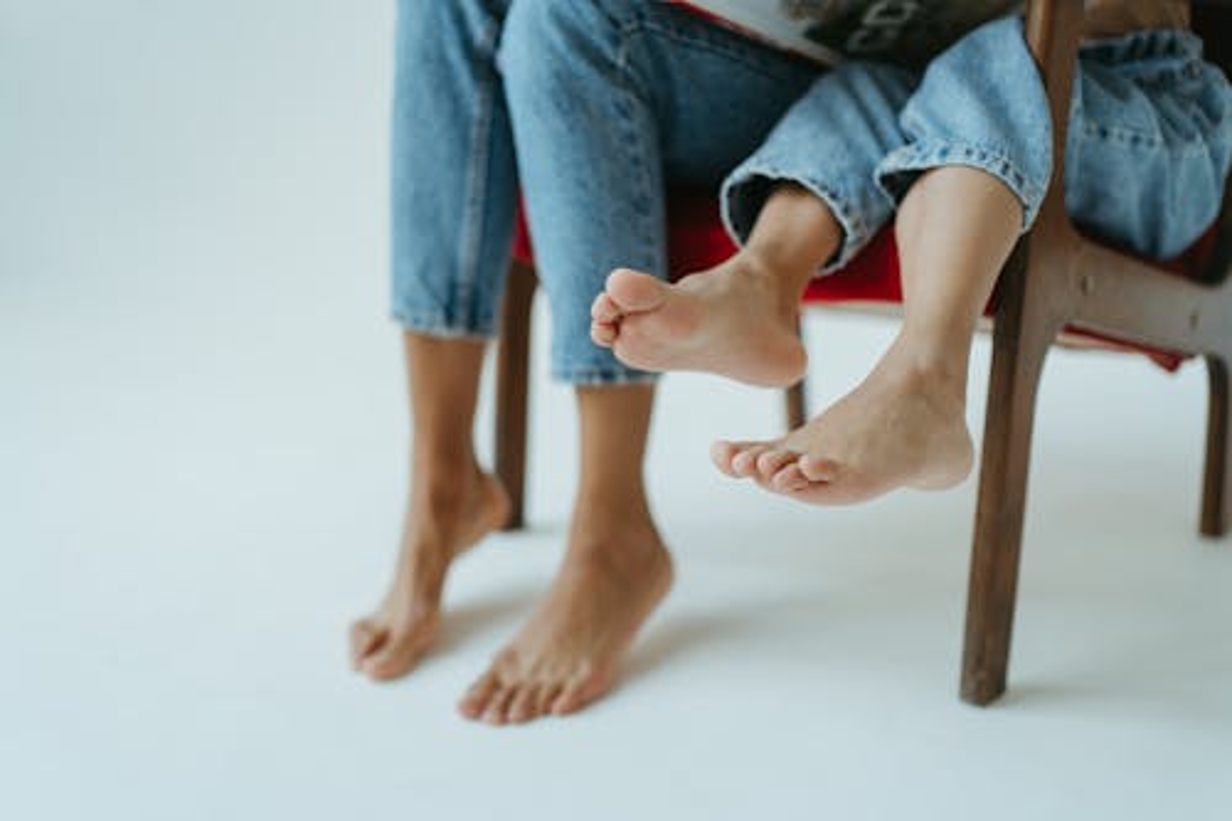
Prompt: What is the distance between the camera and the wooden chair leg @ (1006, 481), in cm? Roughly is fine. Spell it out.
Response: One hundred sixty-two centimetres

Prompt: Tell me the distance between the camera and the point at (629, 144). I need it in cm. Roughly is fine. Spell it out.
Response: One hundred sixty-nine centimetres

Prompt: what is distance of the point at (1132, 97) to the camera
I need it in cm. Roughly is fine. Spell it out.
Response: One hundred sixty-five centimetres

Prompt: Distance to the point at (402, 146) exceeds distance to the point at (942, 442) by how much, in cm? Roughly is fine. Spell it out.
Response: Thirty-one centimetres

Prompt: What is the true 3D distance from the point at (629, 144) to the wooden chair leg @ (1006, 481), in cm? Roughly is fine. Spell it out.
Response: Forty-one centimetres

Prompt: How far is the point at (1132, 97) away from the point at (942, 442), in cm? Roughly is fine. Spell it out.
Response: Thirty-nine centimetres

